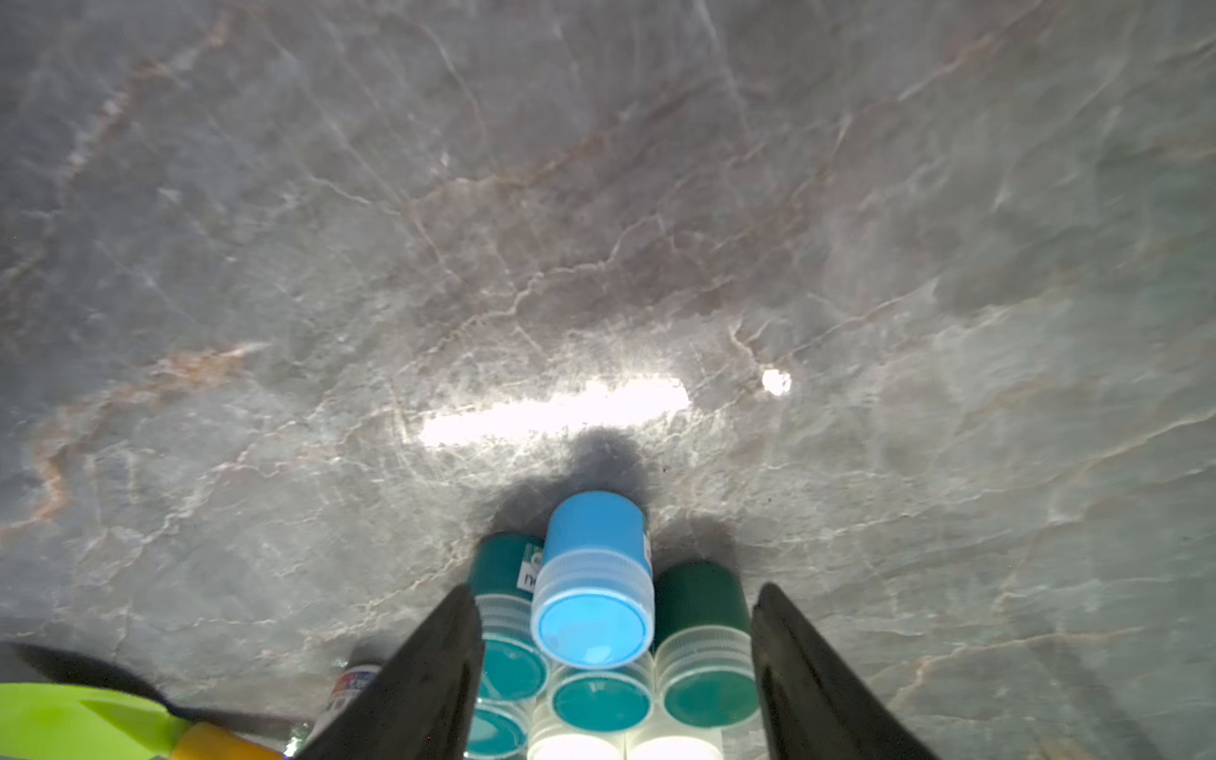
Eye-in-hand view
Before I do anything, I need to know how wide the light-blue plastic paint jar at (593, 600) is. 0.032 metres
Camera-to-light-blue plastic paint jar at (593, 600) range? 0.111 metres
